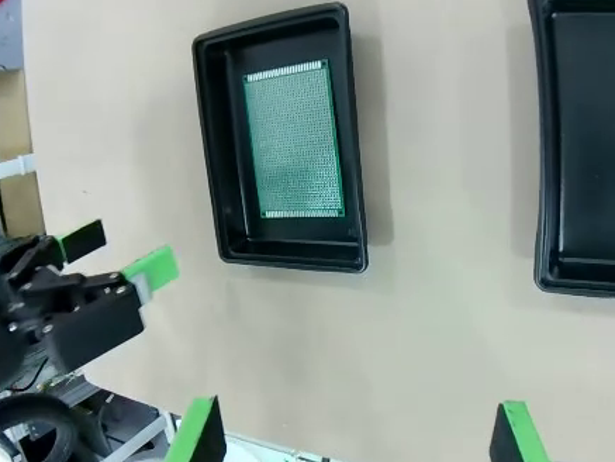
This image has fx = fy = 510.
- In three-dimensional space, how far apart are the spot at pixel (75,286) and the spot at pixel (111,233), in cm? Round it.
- 29 centimeters
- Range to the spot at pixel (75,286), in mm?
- 270 millimeters
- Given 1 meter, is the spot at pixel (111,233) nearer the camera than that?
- yes
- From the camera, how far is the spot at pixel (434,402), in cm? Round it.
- 39 centimeters
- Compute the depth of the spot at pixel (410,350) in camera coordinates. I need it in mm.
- 386 millimeters
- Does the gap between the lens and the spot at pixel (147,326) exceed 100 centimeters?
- no
